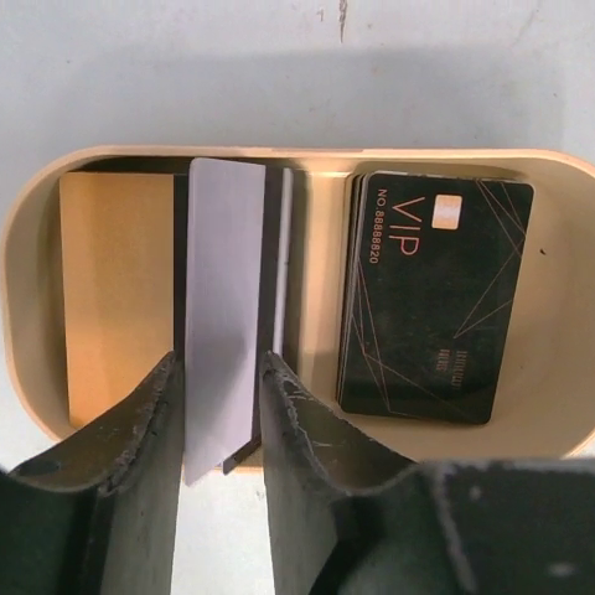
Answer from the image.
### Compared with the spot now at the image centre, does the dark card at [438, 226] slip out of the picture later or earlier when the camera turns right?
later

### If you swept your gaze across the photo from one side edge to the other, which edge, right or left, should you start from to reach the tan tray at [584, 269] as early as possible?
right

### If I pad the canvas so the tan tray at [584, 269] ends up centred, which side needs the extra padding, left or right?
right

